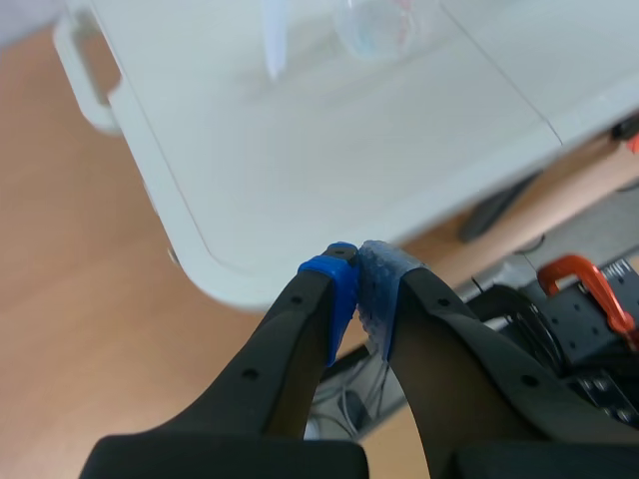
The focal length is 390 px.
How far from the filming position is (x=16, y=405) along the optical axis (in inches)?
18.44

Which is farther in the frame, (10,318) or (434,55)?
(10,318)

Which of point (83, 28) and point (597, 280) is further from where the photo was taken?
point (597, 280)

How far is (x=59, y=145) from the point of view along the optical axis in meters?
0.57

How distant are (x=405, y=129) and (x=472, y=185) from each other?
63 mm

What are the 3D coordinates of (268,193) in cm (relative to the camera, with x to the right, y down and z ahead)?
(-3.9, -3.8, 27.8)

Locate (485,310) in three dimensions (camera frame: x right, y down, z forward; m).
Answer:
(0.198, 0.078, 0.477)

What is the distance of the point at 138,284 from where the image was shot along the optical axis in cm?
50.0

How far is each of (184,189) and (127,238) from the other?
29.1cm

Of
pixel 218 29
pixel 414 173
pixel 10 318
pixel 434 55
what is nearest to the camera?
pixel 414 173

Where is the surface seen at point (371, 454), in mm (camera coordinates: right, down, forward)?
(52, 220, 414)

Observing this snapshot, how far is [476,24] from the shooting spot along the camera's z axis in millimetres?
305

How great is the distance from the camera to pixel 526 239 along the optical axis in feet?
1.55

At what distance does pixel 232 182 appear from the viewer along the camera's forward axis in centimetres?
28.2

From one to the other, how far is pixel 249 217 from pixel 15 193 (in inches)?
19.10

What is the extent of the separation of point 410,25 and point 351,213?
165 mm

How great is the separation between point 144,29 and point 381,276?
338mm

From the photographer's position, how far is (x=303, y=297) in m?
0.10

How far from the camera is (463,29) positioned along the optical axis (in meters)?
0.30

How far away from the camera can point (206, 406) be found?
2.45 inches

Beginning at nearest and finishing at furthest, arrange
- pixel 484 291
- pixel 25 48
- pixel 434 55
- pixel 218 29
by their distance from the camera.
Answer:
1. pixel 434 55
2. pixel 218 29
3. pixel 484 291
4. pixel 25 48

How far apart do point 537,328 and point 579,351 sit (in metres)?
0.05

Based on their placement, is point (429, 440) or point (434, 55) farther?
point (434, 55)
